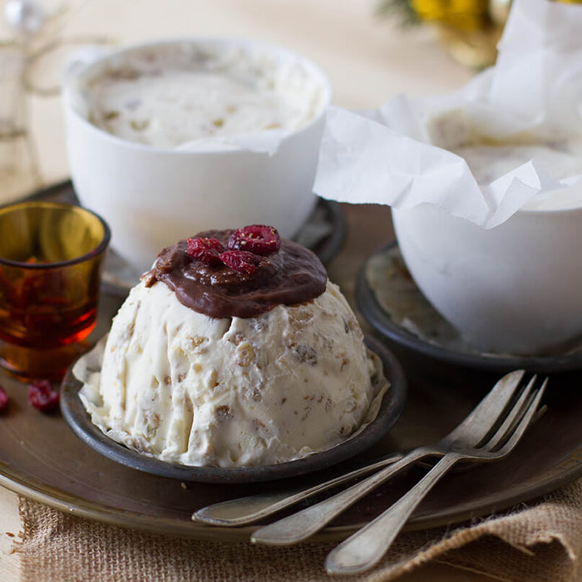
sensor-to-white ceramic bowl seen at (195,176) distance: 23in.
nearer item, the spot at pixel (9,277) vs the ice cream dome seen at (233,355): The ice cream dome seen at (233,355).
the dried cranberry seen at (255,239) distance from viewpoint: 20in.
the spot at pixel (133,398) distance from viewpoint: 20in.
